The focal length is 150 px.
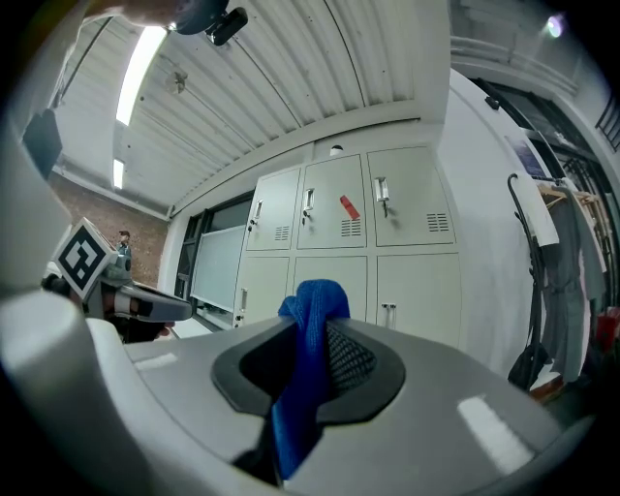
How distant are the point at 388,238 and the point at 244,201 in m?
2.271

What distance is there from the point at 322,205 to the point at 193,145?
2.218 metres

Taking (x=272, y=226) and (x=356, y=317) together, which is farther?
(x=272, y=226)

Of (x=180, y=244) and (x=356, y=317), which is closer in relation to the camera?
(x=356, y=317)

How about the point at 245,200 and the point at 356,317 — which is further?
the point at 245,200

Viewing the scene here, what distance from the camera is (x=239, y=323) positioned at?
0.563 metres

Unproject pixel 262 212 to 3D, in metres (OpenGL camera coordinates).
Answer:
(-0.251, 0.162, -0.686)

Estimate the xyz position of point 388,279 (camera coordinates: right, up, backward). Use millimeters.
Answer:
(224, -101, -401)

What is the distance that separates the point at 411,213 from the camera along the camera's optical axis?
42.0cm

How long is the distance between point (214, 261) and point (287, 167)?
1.809 meters

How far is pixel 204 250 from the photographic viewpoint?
2.302 metres

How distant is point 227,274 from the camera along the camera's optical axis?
186.9 cm

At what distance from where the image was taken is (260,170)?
1649 millimetres

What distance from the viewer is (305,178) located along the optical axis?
634 millimetres

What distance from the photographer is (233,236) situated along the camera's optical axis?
2006 mm

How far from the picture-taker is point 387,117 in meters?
1.006

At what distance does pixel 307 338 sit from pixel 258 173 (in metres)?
1.988

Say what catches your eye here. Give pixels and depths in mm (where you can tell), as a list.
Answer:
- blue cloth (313, 360)
- lockers (348, 241): 481 mm
